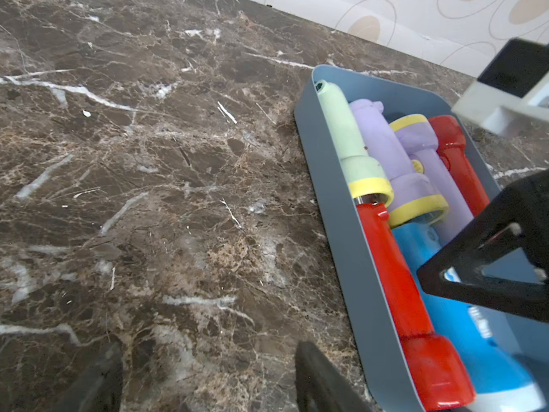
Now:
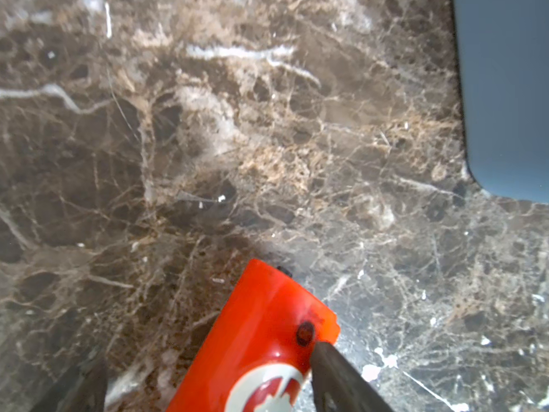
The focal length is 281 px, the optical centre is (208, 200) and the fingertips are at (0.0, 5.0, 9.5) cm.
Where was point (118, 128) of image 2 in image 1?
[106, 355]
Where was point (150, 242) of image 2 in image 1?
out of view
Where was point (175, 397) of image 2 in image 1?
out of view
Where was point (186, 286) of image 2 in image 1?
out of view
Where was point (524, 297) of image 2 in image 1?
out of view
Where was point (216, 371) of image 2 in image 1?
out of view
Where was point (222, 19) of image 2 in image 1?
[188, 277]
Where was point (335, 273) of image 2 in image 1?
out of view
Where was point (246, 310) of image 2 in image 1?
out of view
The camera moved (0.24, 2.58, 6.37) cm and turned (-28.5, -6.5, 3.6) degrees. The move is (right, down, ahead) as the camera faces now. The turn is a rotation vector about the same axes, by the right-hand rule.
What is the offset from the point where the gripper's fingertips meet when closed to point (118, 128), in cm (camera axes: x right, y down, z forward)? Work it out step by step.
In image 1: (106, 355)
Lens distortion: small, but non-square pixels can throw off triangulation
Depth by eye: about 11.2 cm
Right of the camera: about -3.6 cm
Down from the camera: about -2.7 cm
Offset = (right, down, depth) - fingertips = (-3.6, -2.7, 11.2) - (0.0, 5.0, 9.5) = (-3.6, -7.7, 1.7) cm
Would the fingertips close on that exact spot? no
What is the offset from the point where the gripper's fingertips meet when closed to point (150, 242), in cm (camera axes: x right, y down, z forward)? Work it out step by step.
In image 1: out of view, so can't triangulate
Depth by eye: about 11.4 cm
Right of the camera = (x - centre x) * depth / focal length = (150 - 208) * 11.4 / 281 = -2.4 cm
Down from the camera = (y - centre y) * depth / focal length = (242 - 200) * 11.4 / 281 = 1.7 cm
Offset = (right, down, depth) - fingertips = (-2.4, 1.7, 11.4) - (0.0, 5.0, 9.5) = (-2.4, -3.3, 1.9) cm
Would the fingertips close on that exact spot? no
